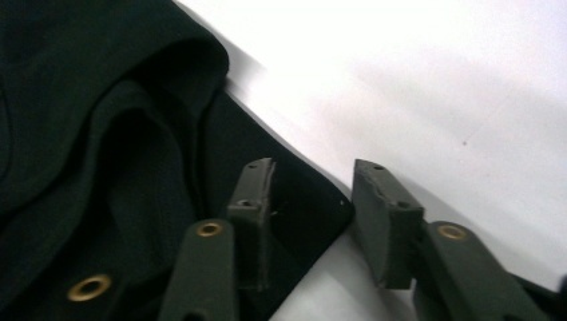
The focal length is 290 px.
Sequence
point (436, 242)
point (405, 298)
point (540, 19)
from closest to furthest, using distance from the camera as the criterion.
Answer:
point (436, 242)
point (405, 298)
point (540, 19)

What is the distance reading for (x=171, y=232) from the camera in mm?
93

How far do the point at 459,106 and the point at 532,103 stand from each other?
0.025 metres

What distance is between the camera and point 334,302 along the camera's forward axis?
0.102 m

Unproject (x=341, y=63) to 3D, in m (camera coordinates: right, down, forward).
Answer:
(0.028, -0.047, 0.141)

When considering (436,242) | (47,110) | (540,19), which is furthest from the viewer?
(47,110)

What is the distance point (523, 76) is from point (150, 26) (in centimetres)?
15.7

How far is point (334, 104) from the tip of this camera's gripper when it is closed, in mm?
41

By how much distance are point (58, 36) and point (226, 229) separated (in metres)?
0.174

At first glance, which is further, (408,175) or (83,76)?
(83,76)

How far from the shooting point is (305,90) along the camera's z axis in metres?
0.140

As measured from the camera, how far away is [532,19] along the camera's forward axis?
0.123m

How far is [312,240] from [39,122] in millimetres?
152

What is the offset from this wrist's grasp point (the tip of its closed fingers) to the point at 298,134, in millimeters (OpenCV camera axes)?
(-2, -18, 20)

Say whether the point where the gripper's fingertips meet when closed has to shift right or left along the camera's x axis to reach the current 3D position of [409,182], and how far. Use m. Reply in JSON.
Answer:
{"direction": "right", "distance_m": 0.040}

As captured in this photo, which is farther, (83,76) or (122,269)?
(83,76)

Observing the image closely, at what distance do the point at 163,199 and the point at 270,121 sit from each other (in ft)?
0.205

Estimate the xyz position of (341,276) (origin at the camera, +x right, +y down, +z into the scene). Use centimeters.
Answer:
(2.1, 4.2, 10.5)

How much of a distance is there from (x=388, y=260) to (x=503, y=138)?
0.244ft

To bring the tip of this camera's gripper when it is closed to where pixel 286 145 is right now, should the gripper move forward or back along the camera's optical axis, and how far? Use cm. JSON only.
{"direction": "forward", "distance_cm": 2.0}

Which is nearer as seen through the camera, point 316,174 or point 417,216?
point 417,216

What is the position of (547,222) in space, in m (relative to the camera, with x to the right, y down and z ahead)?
(0.086, 0.020, 0.094)

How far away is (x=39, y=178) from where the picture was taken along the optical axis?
0.463 ft

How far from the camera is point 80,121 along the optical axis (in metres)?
0.131

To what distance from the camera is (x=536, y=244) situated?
0.304ft

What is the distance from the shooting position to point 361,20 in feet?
0.484

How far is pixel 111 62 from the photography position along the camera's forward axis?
0.130 meters
